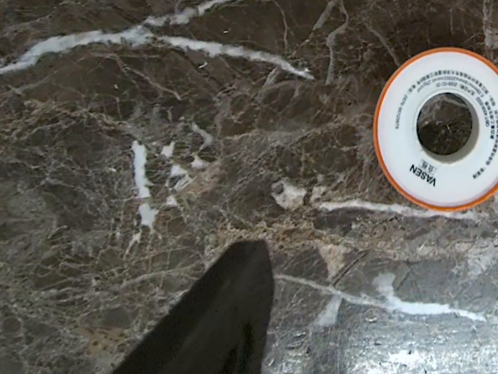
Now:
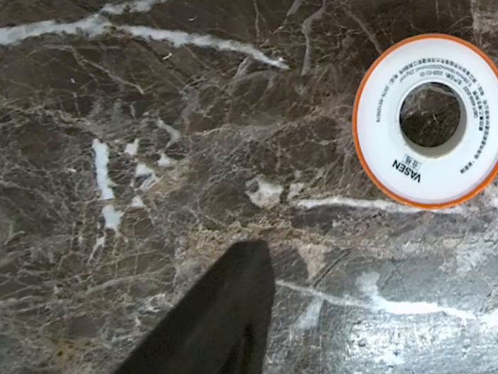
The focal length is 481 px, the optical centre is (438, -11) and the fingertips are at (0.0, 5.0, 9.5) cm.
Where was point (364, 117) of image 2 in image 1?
[384, 124]
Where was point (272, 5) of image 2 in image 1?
[299, 19]
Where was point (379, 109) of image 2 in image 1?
[397, 117]
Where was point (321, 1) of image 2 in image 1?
[344, 16]
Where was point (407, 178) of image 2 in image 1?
[423, 181]
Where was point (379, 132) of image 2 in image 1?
[398, 138]
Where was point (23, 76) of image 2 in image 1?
[71, 81]
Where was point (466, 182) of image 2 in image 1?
[479, 186]
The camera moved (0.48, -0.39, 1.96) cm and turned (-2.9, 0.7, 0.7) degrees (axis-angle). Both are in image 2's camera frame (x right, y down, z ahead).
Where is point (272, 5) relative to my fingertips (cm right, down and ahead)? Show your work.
In image 1: (299, 19)
Lens distortion: small
Without the rotation = (299, 19) rotated by (2.9, -0.7, -0.7) degrees = (293, -4)
Parallax in x = 293 - 272 = 21 px
Pixels from centre = 293 - 438 = -145 px
Depth = (focal length * move right - pixels from centre * move ahead) / parallax = (481 * 0.48 - (-145) * 1.96) / 21 = (230.88 - (-284.2)) / 21 = 515.08 / 21 = 24.5 cm
Right of the camera = (x - centre x) * depth / focal length = (272 - 438) * 24.5 / 481 = -8.5 cm
Down from the camera = (y - centre y) * depth / focal length = (5 - (-11)) * 24.5 / 481 = 0.8 cm
From the fingertips = (right, down, depth) - fingertips = (-8.5, 0.8, 24.5) - (0.0, 5.0, 9.5) = (-8.5, -4.2, 15.0) cm
Between the fingers? no
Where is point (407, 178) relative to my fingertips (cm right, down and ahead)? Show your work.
In image 1: (423, 181)
Lens distortion: small
Without the rotation = (423, 181) rotated by (2.9, -0.7, -0.7) degrees = (420, 154)
Parallax in y = 154 - 178 = -24 px
Pixels from centre = 154 - (-11) = 165 px
Depth = (focal length * move down - pixels from centre * move ahead) / parallax = (481 * (-0.39) - 165 * 1.96) / (-24) = (-187.59 - 323.4) / (-24) = -510.99 / (-24) = 21.3 cm
Right of the camera ≈ -1.4 cm
Down from the camera ≈ 7.8 cm
From the fingertips = (right, down, depth) - fingertips = (-1.4, 7.8, 21.3) - (0.0, 5.0, 9.5) = (-1.4, 2.8, 11.8) cm
Between the fingers? no
